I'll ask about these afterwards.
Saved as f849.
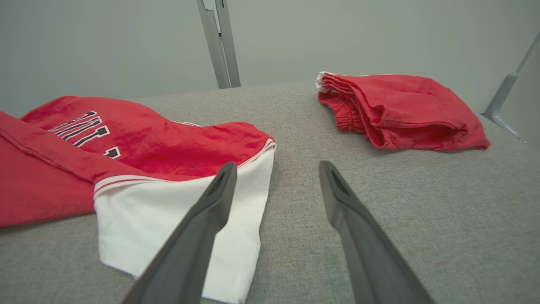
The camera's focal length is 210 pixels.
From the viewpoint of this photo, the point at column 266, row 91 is 371 mm away.
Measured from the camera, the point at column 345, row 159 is 217 mm away.
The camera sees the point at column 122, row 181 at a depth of 163 mm.
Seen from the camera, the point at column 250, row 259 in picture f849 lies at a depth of 146 mm.
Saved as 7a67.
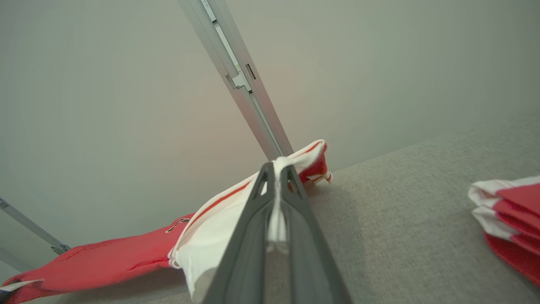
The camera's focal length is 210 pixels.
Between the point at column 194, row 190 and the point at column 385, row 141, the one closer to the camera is the point at column 385, row 141.
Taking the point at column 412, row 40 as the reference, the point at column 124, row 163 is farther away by 198 mm.
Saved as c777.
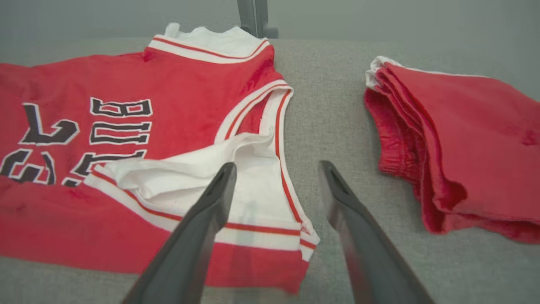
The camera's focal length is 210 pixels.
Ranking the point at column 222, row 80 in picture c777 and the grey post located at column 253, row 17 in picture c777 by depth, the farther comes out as the grey post located at column 253, row 17 in picture c777.
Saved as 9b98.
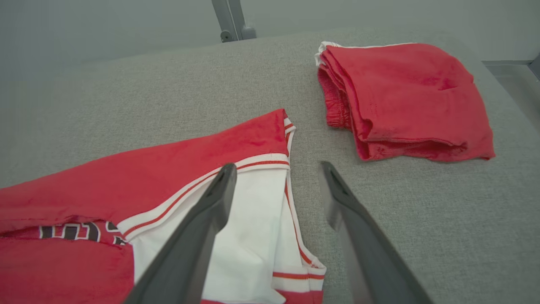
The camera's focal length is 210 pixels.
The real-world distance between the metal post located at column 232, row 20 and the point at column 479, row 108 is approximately 609 mm.
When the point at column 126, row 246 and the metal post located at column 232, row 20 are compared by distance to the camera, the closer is the point at column 126, row 246.
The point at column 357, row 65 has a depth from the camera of 219 mm.
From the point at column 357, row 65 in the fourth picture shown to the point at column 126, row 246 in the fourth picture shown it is 295 mm.
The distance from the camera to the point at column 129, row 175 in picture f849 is 167 mm.
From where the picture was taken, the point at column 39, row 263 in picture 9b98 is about 191 mm away.
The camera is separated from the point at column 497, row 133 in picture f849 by 248 mm.
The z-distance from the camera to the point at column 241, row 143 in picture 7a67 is 560 mm.
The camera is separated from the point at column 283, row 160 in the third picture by 177 mm.
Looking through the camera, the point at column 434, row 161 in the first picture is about 210 mm away.
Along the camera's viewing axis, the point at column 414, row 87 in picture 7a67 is 463 mm out.
